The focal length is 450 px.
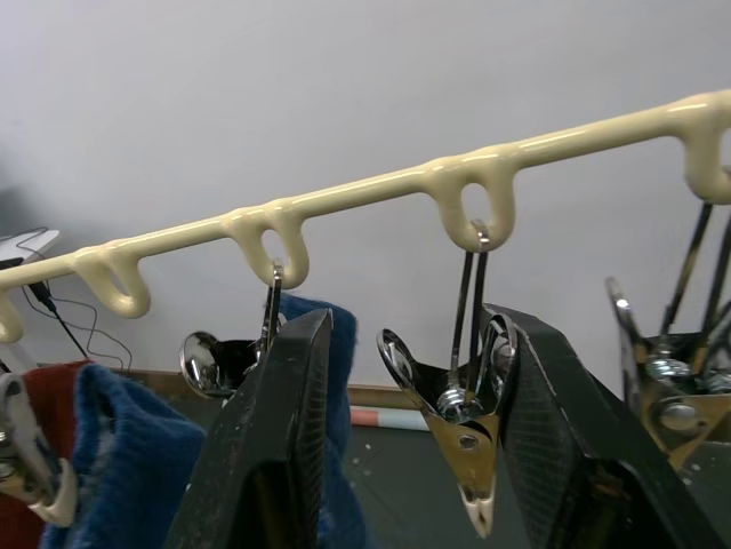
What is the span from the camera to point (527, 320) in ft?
0.28

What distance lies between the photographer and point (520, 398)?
3.16 inches

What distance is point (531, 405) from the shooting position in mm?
75

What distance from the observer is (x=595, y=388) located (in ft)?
0.23

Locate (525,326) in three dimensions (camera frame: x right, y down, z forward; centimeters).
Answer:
(3.0, 1.0, 8.3)

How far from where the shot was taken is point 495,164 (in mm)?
120

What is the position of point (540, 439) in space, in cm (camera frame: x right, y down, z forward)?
(2.8, 2.7, 7.1)

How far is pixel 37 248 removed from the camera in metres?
0.83

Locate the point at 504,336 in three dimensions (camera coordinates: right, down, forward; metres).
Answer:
(0.028, 0.013, 0.089)

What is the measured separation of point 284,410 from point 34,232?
1038 mm

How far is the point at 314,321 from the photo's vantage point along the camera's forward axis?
92 mm

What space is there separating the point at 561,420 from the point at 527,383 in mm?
13

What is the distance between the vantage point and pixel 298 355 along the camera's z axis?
0.08 meters

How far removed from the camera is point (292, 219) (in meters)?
0.14
